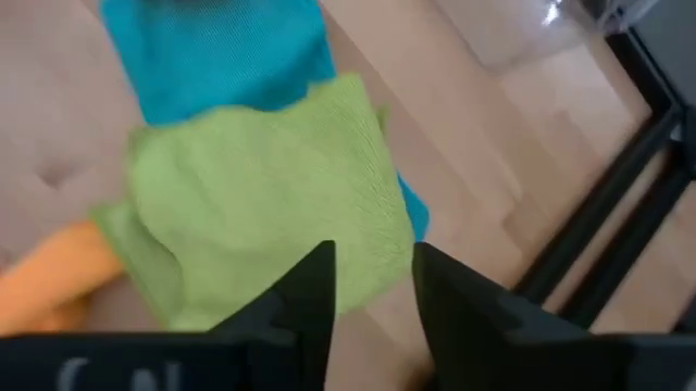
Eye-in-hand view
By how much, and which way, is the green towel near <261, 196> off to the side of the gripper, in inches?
left: 2.4 in

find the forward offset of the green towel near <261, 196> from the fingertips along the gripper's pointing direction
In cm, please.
roughly 9.9 cm

